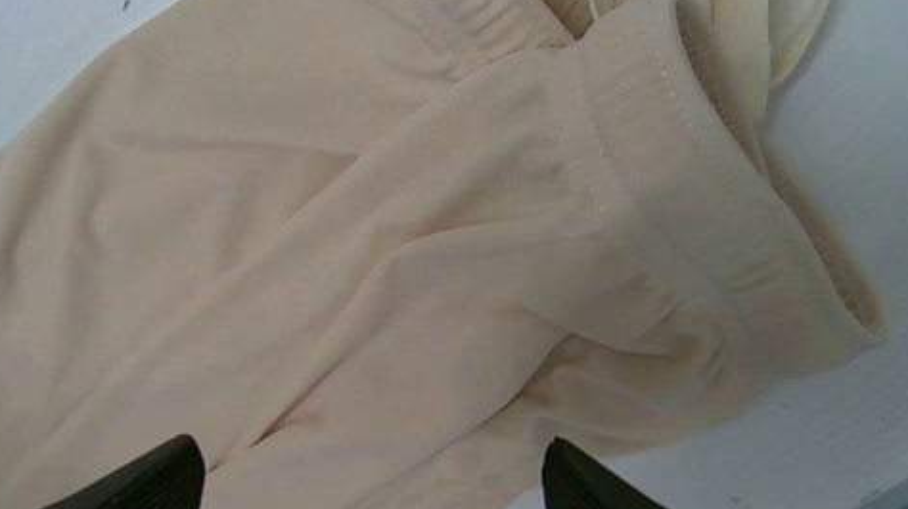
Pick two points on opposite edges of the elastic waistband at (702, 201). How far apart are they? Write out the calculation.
True size ≈ 10.9 cm
Endpoints: (594, 26), (807, 371)
Apparent size = √((807 - 594)² + (371 - 26)²) = 405 px
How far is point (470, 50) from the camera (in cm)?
22.7
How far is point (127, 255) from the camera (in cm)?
29.0
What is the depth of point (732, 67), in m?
0.210
